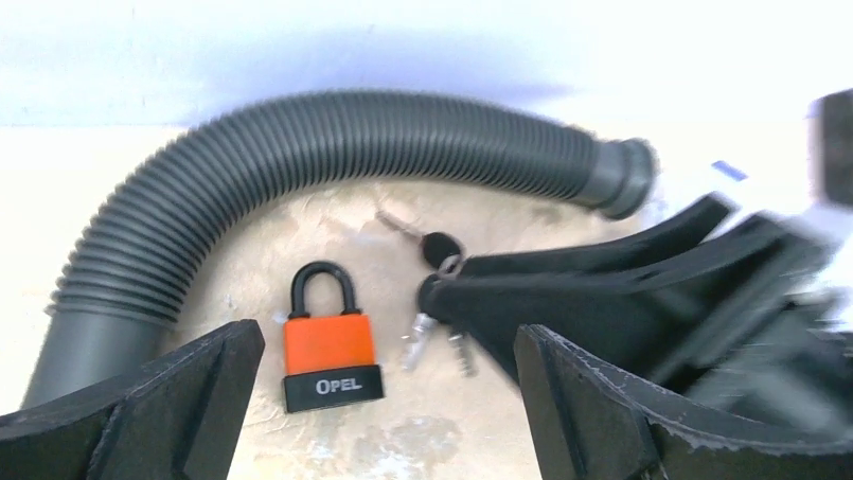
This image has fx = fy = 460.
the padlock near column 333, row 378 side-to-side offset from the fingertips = 1 inch to the left
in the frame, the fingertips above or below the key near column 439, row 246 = below
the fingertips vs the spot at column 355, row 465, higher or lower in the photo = higher
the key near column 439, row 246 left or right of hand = right
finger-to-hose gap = 4 inches
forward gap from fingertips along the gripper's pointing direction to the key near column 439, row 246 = 4 inches
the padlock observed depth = 8 inches
